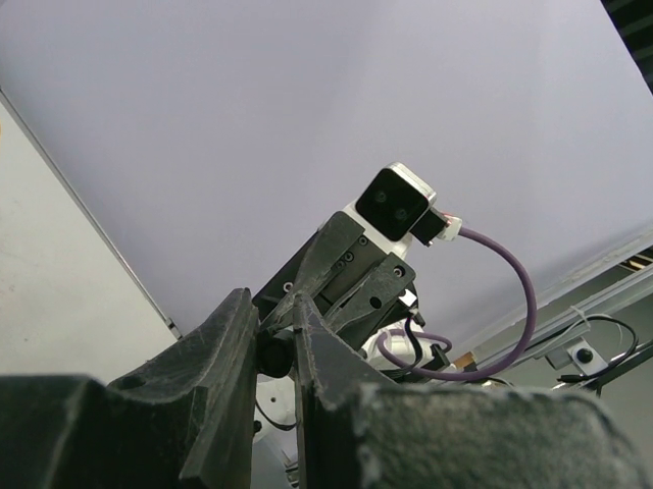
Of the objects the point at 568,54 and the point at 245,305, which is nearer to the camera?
the point at 245,305

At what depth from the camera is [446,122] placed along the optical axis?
77.2cm

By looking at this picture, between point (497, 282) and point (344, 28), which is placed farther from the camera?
point (497, 282)

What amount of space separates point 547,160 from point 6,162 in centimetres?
86.7

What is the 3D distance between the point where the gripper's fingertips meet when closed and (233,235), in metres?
0.691

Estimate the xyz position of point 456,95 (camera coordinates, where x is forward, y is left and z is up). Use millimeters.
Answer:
(764, -216, 251)

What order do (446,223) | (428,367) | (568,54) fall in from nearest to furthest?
(446,223) → (428,367) → (568,54)

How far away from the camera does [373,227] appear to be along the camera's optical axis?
315 mm

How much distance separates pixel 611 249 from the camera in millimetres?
795

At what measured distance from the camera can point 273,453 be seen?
0.826m

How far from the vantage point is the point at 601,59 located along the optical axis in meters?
0.746

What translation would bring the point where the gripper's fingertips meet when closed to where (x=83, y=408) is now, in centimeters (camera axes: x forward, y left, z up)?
(-11.5, 0.1, 0.6)

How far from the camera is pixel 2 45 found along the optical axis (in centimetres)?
78.0

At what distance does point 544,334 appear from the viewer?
73.7 cm

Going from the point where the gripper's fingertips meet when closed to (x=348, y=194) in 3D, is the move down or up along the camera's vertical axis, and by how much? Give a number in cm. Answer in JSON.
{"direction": "up", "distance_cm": 10.9}

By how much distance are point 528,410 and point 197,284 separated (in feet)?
2.788

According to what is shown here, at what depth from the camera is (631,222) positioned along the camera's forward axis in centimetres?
78.7

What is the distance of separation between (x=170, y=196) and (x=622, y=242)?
80.3cm

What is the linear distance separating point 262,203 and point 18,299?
42.2cm

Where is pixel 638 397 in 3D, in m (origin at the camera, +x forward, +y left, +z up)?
(3.187, -2.133, -1.058)

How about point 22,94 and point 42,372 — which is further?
point 22,94

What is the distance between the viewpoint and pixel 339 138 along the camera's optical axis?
0.782 metres

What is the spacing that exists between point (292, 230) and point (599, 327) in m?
0.532

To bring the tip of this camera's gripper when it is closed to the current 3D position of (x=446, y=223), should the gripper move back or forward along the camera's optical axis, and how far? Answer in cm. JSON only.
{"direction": "forward", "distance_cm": 16.8}

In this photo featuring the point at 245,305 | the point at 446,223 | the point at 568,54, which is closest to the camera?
the point at 245,305

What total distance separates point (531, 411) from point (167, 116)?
0.851 metres

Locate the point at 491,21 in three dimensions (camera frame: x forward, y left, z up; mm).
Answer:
(744, -266, 363)
